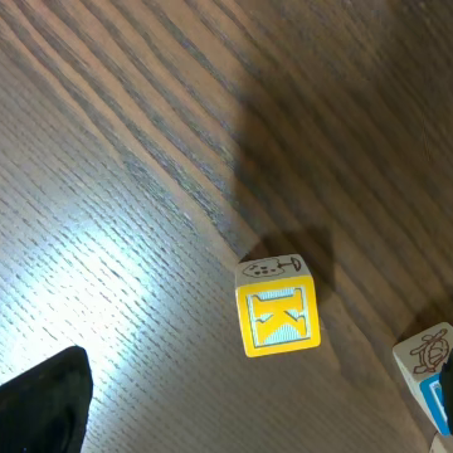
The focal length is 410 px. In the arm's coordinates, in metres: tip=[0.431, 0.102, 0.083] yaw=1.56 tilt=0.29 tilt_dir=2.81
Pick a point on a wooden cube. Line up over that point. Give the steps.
Wooden cube: pixel (276, 293)
Spot straight below the gripper: (245, 288)
Error right in the image ~ 0.012 m
Error up in the image ~ -0.002 m
Image right, in the arm's axes = (cos(yaw), sin(yaw)) = (cos(1.56), sin(1.56)) = (0.011, 1.000)
Image up, in the arm's axes = (-sin(yaw), cos(yaw)) = (-1.000, 0.011)
Move = error right * image right + error up * image up = 0.012 * (0.011, 1.000) + (-0.002) * (-1.000, 0.011) = (0.002, 0.012) m
Target = tip + move = (0.431, 0.102) + (0.002, 0.012) = (0.433, 0.114) m
Distance to move = sqrt(0.002**2 + 0.012**2) = 0.012 m
Lined up before the move (within 0.02 m)? 0.012 < 0.02, so yes
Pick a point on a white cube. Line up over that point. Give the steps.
White cube: pixel (420, 352)
Spot straight below the gripper: (245, 288)
Error right in the image ~ 0.080 m
Error up in the image ~ -0.037 m
Image right, in the arm's axes = (cos(yaw), sin(yaw)) = (cos(1.56), sin(1.56)) = (0.011, 1.000)
Image up, in the arm's axes = (-sin(yaw), cos(yaw)) = (-1.000, 0.011)
Move = error right * image right + error up * image up = 0.080 * (0.011, 1.000) + (-0.037) * (-1.000, 0.011) = (0.038, 0.080) m
Target = tip + move = (0.431, 0.102) + (0.038, 0.080) = (0.469, 0.182) m
Distance to move = sqrt(0.038**2 + 0.080**2) = 0.089 m
Lined up before the move (within 0.02 m)? 0.089 >= 0.02, so no
